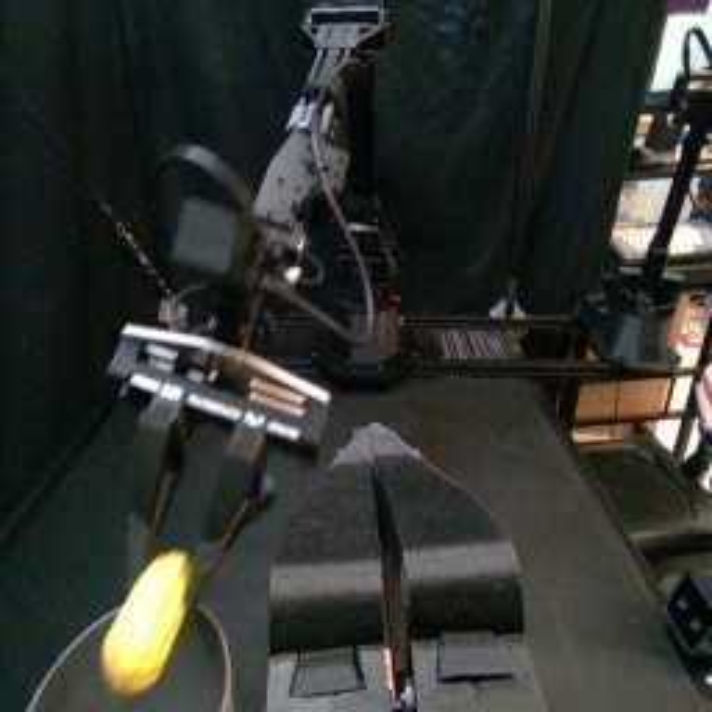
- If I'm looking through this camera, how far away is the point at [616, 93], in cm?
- About 91.2 cm
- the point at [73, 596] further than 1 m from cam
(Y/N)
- N
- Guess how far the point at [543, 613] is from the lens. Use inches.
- About 19.1 in
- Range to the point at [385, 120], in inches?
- About 37.9 in
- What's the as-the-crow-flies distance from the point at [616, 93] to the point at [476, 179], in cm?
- About 30.7 cm
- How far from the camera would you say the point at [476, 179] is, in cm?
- About 100.4 cm
